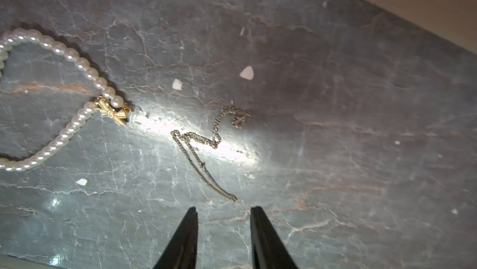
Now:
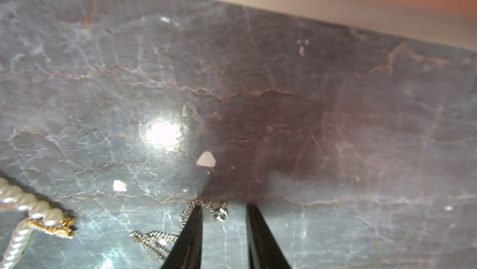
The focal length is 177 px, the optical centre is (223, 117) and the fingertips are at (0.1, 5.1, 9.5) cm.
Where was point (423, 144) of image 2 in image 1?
[386, 86]
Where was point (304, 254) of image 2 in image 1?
[297, 171]
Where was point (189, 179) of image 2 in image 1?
[230, 88]
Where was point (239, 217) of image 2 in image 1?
[258, 128]
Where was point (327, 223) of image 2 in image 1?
[318, 144]
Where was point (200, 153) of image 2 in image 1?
[244, 67]
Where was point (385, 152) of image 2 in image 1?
[363, 89]
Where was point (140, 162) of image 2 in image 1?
[200, 66]
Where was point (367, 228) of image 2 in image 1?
[344, 152]
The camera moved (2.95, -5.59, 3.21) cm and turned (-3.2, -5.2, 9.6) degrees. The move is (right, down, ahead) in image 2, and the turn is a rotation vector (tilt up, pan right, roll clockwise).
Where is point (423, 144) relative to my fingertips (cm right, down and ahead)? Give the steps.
In image 1: (386, 86)
Lens distortion: small
Without the rotation = (386, 86) rotated by (3.2, 5.2, -9.6) degrees = (412, 41)
Shift in y = 41 - 144 = -103 px
Pixels from centre = 41 - 117 = -76 px
Depth = (focal length * move down - pixels from centre * move ahead) / shift = (177 * (-5.59) - (-76) * 3.21) / (-103) = (-989.43 - (-243.96)) / (-103) = -745.47 / (-103) = 7.2 cm
Right of the camera = (x - centre x) * depth / focal length = (423 - 223) * 7.2 / 177 = 8.1 cm
Down from the camera = (y - centre y) * depth / focal length = (144 - 117) * 7.2 / 177 = 1.1 cm
From the fingertips = (right, down, depth) - fingertips = (8.1, 1.1, 7.2) - (0.1, 5.1, 9.5) = (8.0, -4.0, -2.3) cm
Between the fingers? no
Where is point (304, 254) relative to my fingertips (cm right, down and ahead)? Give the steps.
In image 1: (297, 171)
Lens distortion: small
Without the rotation = (297, 171) rotated by (3.2, 5.2, -9.6) degrees = (323, 148)
Shift in y = 148 - 254 = -106 px
Pixels from centre = 148 - 117 = 31 px
Depth = (focal length * move down - pixels from centre * move ahead) / shift = (177 * (-5.59) - 31 * 3.21) / (-106) = (-989.43 - 99.51) / (-106) = -1088.94 / (-106) = 10.3 cm
Right of the camera ~ 4.7 cm
Down from the camera ~ 7.4 cm
From the fingertips = (right, down, depth) - fingertips = (4.7, 7.4, 10.3) - (0.1, 5.1, 9.5) = (4.6, 2.3, 0.8) cm
Between the fingers? no
